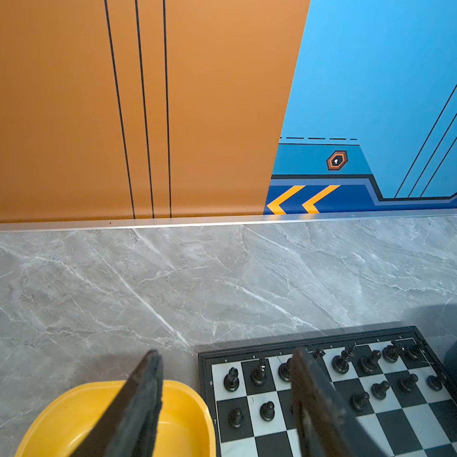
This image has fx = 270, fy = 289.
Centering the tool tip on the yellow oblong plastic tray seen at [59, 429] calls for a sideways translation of 15.8 centimetres to the left.
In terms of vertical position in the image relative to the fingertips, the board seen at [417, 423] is further down.
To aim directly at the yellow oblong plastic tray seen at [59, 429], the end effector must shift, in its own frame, down.
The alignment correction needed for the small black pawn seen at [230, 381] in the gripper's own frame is 0.6 centimetres to the right and 21.9 centimetres down.
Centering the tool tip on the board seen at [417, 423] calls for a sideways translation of 21.6 centimetres to the right.
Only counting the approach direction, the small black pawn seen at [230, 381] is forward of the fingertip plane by 13.6 centimetres.
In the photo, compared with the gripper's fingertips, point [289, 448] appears lower.
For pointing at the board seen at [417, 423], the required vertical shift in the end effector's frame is down.
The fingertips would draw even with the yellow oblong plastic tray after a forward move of 8.6 centimetres.
